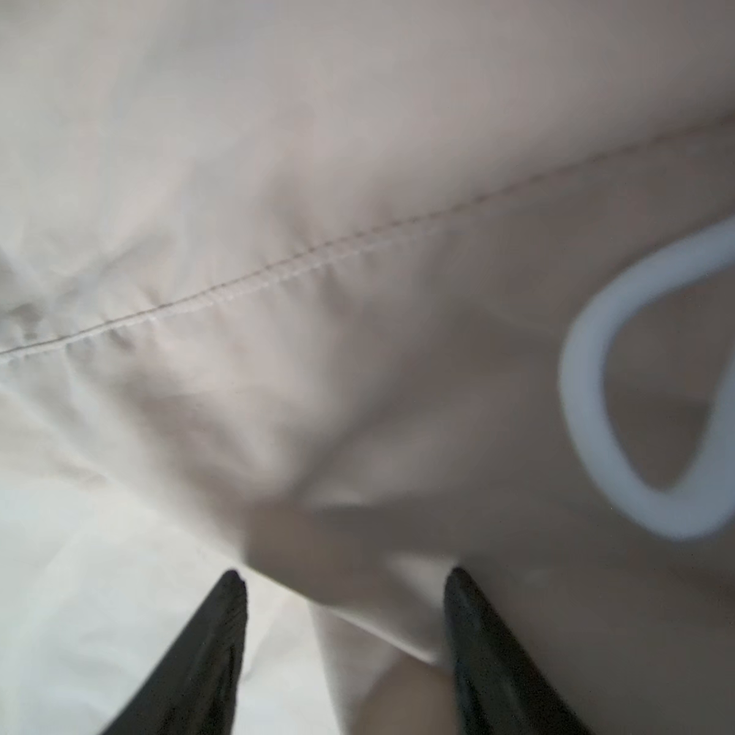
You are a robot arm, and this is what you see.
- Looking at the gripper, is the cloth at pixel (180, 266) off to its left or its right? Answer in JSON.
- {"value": "left"}
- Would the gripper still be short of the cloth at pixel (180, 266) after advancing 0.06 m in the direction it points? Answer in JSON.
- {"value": false}
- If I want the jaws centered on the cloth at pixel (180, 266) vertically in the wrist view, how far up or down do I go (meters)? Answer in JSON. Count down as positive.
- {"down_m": -0.062}
